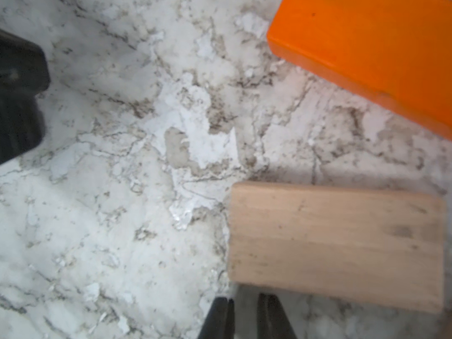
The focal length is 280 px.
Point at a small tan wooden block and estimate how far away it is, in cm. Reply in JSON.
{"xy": [343, 243], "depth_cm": 7.7}
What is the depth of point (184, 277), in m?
0.104
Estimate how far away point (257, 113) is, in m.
0.100
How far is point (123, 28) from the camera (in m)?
0.114
